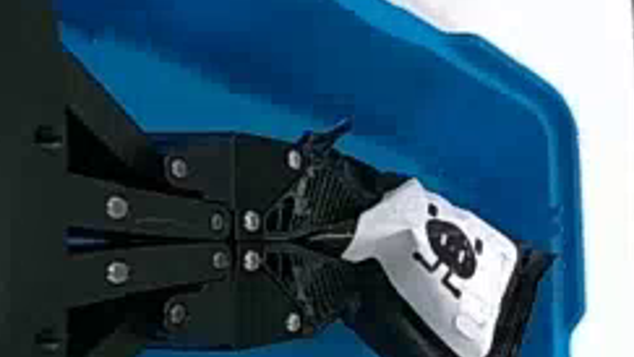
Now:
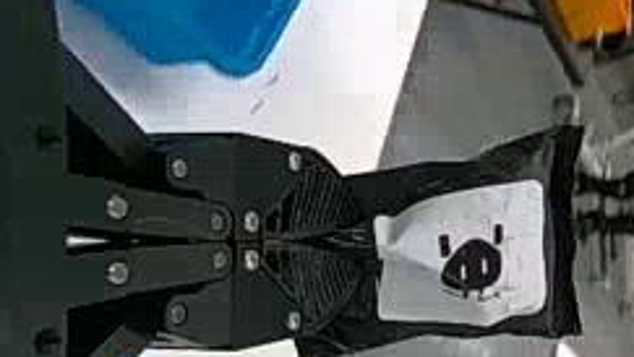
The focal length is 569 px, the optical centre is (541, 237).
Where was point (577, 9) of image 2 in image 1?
out of view
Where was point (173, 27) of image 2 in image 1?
out of view
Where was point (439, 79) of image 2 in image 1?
out of view
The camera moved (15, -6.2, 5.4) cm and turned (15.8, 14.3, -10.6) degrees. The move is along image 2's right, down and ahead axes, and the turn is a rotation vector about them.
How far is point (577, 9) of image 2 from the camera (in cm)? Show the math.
Match in image 1: out of view, so can't triangulate
Depth by eye ≈ 142.8 cm
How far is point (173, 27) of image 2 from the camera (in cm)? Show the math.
Match in image 1: out of view, so can't triangulate
Depth by eye ≈ 33.9 cm
